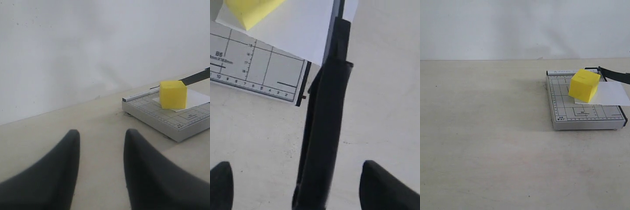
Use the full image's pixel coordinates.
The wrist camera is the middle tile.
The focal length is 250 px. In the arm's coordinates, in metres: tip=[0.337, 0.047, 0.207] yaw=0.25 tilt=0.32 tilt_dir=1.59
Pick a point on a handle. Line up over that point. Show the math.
Handle: at (322, 138)
Where the gripper would land: (297, 178)
Offset right in the picture ~ 0.008 m
Offset up in the picture ~ 0.023 m
Picture right, in the arm's axes = (cos(yaw), sin(yaw)) = (cos(0.25), sin(0.25)) = (0.969, 0.247)
Picture up, in the arm's axes = (-sin(yaw), cos(yaw)) = (-0.247, 0.969)
Move = offset right * picture right + offset up * picture up = 0.008 * (0.969, 0.247) + 0.023 * (-0.247, 0.969) = (0.002, 0.024) m
New position = tip + move = (0.337, 0.047) + (0.002, 0.024) = (0.339, 0.071) m
Distance to move = sqrt(0.002**2 + 0.024**2) = 0.024 m
Lined up before moving (within 0.02 m)? 0.024 >= 0.02, so no
